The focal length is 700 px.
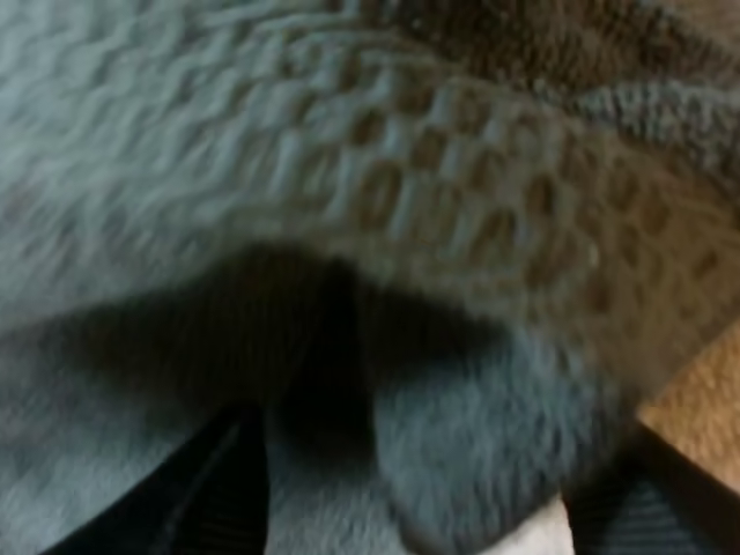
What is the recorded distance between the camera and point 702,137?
0.358ft

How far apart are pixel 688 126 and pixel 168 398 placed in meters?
0.098

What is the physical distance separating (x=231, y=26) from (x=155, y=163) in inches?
0.98

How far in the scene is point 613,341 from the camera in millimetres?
108

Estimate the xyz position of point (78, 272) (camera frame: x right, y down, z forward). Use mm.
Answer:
(-51, -3, 119)

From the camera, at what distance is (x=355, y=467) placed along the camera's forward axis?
12.3 centimetres

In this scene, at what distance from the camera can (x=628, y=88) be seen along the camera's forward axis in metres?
0.110

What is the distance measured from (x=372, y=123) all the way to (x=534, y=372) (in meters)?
0.046

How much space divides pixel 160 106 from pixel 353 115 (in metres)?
0.031

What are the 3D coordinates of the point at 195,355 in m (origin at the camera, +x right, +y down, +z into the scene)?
(-0.032, 0.012, 0.124)

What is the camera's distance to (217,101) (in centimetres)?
11.2

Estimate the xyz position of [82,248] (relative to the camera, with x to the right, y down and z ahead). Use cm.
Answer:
(-4.9, -0.7, 11.8)

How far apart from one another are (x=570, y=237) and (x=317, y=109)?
0.044 meters

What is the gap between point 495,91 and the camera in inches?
4.31

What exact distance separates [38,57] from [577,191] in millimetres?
88

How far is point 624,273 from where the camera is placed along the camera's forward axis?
109 millimetres

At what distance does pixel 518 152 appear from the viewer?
0.108 m

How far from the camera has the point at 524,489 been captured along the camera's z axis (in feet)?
0.351
